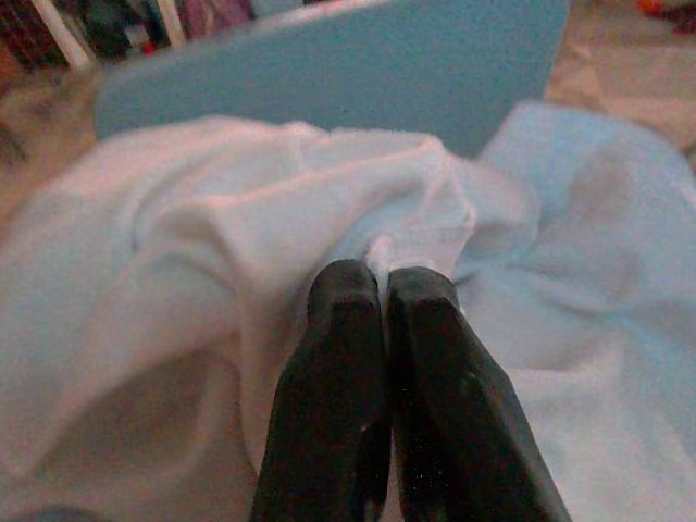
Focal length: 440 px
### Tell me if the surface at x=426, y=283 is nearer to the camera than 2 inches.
no

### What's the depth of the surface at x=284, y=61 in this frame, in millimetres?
I'd say 312 millimetres.

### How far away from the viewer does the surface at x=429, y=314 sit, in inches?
I'd estimate 2.8 inches.

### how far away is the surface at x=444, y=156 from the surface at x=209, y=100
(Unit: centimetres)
25.0 centimetres

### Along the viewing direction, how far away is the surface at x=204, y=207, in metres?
Roughly 0.093 metres.

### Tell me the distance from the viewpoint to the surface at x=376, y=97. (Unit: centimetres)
Close to 34.6 centimetres.

